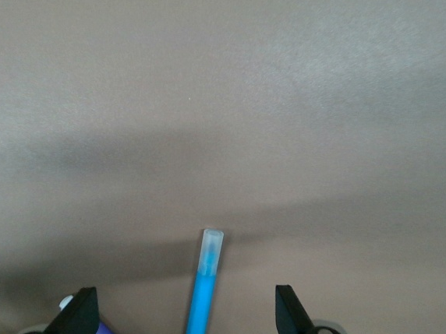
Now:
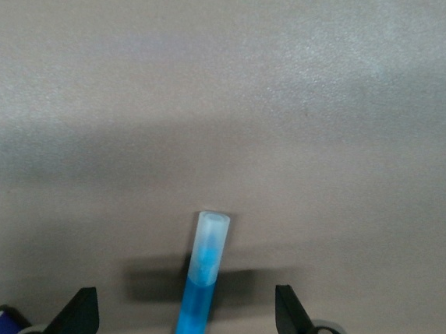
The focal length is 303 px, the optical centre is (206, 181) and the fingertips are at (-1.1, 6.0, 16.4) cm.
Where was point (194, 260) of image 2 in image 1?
[200, 261]
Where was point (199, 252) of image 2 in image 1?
[204, 256]
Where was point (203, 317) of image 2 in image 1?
[208, 298]
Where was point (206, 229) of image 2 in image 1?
[207, 240]
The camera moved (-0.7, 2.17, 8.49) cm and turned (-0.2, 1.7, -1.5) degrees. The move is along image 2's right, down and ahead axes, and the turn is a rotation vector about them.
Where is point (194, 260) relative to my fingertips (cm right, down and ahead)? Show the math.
In image 1: (200, 261)
Lens distortion: small
Without the rotation = (200, 261) rotated by (0.2, -1.7, 1.5) degrees = (189, 260)
Shift in x = 189 - 194 = -5 px, too small to triangulate
Depth by eye ~ 15.5 cm
Right of the camera = (x - centre x) * depth / focal length = (194 - 206) * 15.5 / 303 = -0.6 cm
Down from the camera = (y - centre y) * depth / focal length = (260 - 181) * 15.5 / 303 = 4.0 cm
Offset = (right, down, depth) - fingertips = (-0.6, 4.0, 15.5) - (-1.1, 6.0, 16.4) = (0.5, -2.0, -0.9) cm
Is that point where the fingertips would close? no
